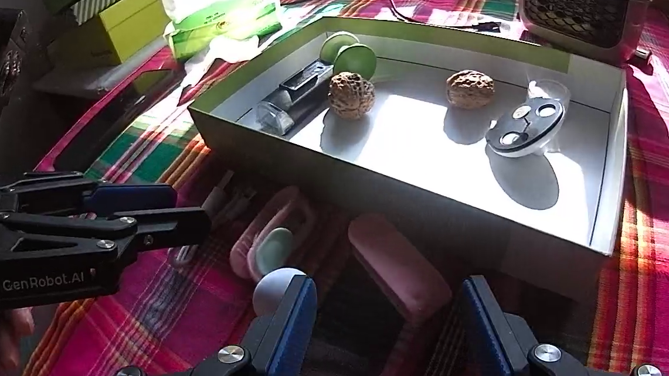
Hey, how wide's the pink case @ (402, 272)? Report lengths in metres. Looks like 0.020 m.
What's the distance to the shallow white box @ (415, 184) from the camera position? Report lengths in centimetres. Maybe 13.5 cm.
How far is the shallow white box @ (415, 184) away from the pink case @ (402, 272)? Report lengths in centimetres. roughly 3.3 cm
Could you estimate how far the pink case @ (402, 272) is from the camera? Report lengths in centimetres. Approximately 13.3 cm.
